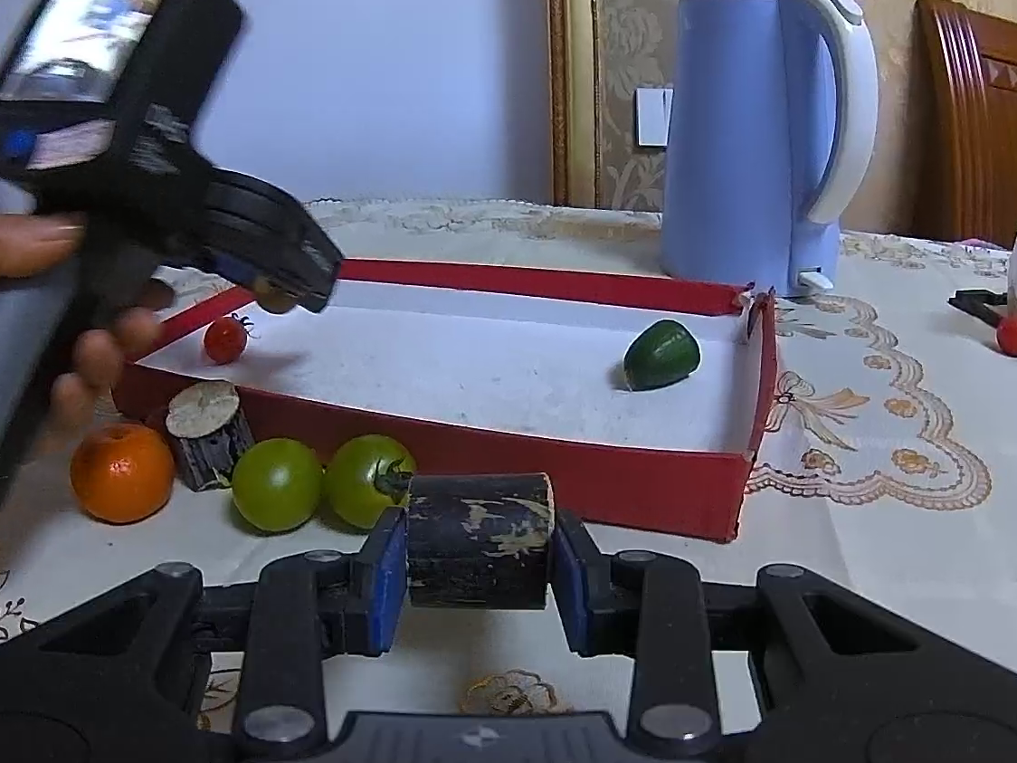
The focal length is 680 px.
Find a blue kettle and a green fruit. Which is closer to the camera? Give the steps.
Blue kettle: at (774, 91), depth: about 41.7 cm
Green fruit: at (277, 480), depth: about 22.9 cm
Depths: 22.9 < 41.7
Answer: green fruit
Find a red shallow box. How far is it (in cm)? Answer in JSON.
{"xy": [493, 369], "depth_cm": 36.3}
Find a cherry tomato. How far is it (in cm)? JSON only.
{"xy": [1016, 337], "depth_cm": 34.2}
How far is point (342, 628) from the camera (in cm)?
9.2
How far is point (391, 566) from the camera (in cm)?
11.2
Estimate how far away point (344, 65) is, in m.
1.067
